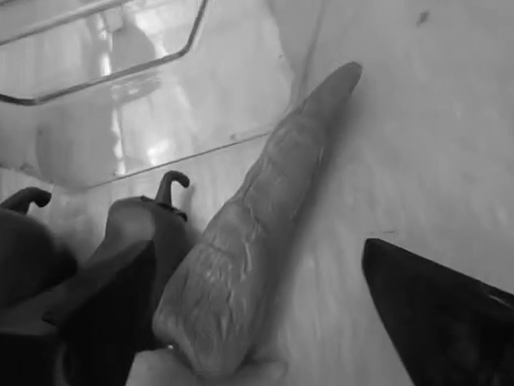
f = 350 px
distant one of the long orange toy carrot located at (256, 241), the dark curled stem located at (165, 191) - The dark curled stem
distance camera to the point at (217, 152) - 17.4cm
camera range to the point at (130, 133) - 18.2cm
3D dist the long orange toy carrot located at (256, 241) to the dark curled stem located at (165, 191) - 5.3cm
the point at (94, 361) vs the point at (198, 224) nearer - The point at (94, 361)
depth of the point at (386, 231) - 15.4cm
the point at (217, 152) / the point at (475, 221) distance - 11.9cm
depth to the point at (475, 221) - 15.3cm
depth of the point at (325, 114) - 14.7cm
